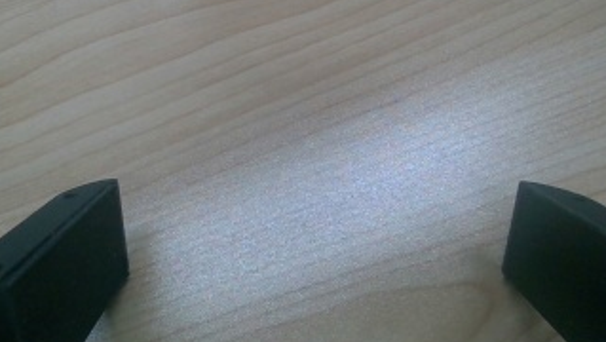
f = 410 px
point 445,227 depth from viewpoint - 11.0 cm
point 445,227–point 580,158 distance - 4.7 cm
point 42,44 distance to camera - 12.9 cm
